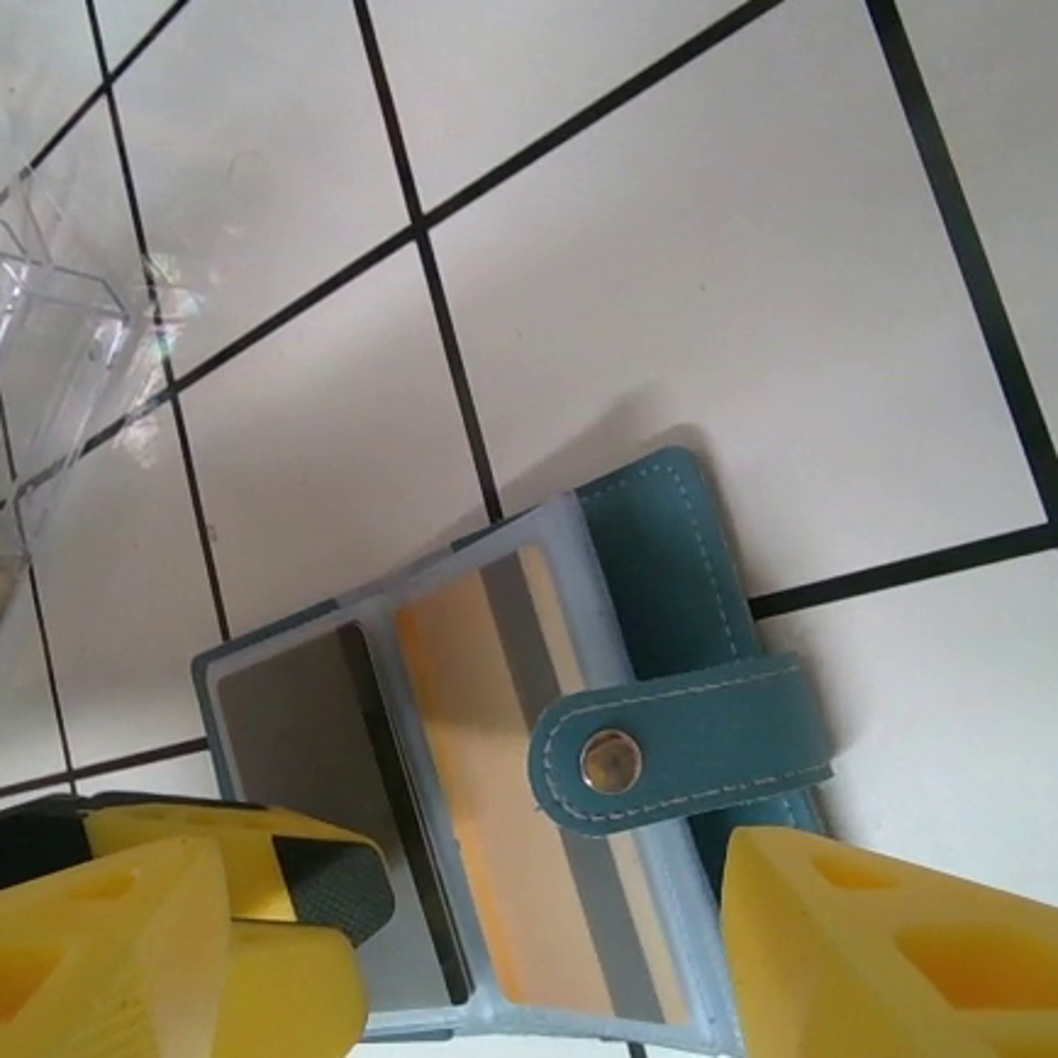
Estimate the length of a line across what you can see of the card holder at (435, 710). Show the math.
Physical size ≈ 9.7 cm
Edges: (435, 557), (648, 1039)
Apparent size = √((648 − 435)² + (1039 − 557)²) = 527 px
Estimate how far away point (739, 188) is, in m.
0.169
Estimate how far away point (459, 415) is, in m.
0.211
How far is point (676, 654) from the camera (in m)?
0.172
